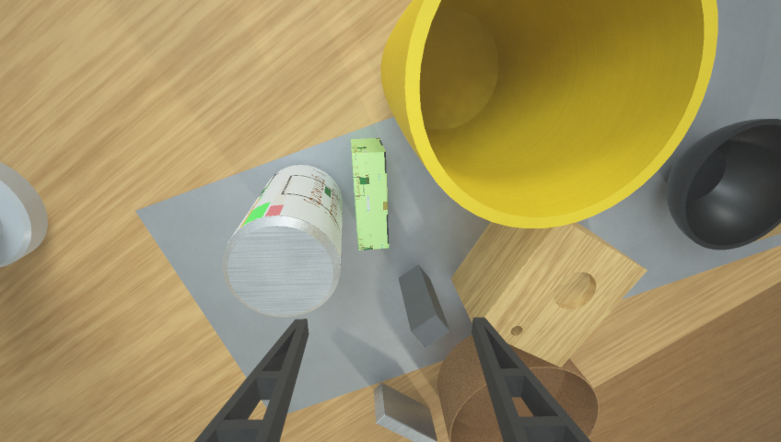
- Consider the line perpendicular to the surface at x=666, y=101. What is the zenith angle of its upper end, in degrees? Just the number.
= 90
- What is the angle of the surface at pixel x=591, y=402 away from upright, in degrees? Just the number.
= 1
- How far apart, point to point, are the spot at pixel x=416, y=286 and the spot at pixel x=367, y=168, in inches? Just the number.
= 4.9
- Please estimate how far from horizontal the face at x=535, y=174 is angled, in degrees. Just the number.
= 89
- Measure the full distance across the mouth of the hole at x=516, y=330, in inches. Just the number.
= 0.4
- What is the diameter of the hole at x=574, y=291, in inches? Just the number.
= 1.4
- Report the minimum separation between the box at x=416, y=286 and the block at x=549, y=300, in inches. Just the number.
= 0.8
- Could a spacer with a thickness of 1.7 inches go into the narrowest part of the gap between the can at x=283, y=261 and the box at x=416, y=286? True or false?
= True
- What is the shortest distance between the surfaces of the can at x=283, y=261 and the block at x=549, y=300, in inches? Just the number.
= 4.9
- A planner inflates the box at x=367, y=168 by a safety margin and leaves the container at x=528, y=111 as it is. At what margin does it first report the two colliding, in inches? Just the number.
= 0.8
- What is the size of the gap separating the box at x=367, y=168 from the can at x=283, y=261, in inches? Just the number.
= 0.4
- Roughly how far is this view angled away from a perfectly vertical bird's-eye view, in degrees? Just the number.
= 23
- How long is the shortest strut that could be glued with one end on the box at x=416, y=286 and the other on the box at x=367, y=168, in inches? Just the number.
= 2.2
